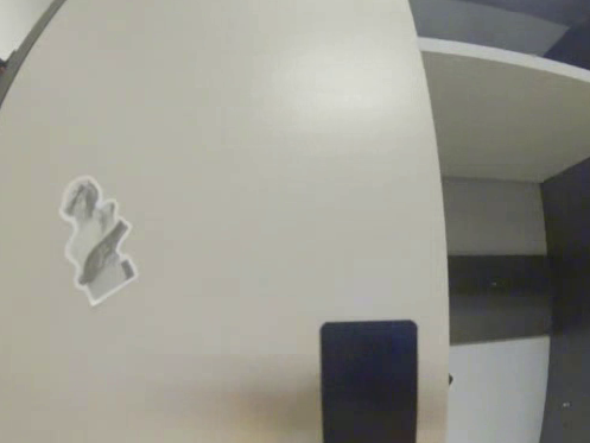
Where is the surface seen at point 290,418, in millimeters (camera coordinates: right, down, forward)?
(-4, 95, 142)

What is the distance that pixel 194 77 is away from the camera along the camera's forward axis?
0.631 ft

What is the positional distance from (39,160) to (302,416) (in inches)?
8.34

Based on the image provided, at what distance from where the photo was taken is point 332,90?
0.184m

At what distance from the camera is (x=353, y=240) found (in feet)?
0.534

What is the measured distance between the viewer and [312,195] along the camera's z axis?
170 mm

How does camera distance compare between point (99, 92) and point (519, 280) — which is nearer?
point (99, 92)

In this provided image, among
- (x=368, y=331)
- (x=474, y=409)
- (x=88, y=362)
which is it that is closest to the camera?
(x=368, y=331)

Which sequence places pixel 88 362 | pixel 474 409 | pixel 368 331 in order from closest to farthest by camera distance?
pixel 368 331
pixel 88 362
pixel 474 409

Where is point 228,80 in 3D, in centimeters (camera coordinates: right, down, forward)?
(-3.7, -8.7, 19.0)

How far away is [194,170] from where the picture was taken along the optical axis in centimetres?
17.7

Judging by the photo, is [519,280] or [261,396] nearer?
[261,396]

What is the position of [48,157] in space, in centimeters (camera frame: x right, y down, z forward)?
(-14.4, -4.8, 18.7)

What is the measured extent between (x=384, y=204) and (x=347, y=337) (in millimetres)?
77

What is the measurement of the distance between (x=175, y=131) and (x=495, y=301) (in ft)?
1.341

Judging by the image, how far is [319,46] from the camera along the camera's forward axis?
0.634 feet

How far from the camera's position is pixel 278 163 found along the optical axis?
17.5 cm

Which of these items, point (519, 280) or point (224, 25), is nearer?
point (224, 25)

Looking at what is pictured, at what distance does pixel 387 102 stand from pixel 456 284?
314 millimetres

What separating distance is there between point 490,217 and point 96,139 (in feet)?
1.420

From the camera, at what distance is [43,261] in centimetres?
17.1

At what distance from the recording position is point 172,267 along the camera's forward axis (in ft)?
0.544

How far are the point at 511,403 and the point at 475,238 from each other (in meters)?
0.247
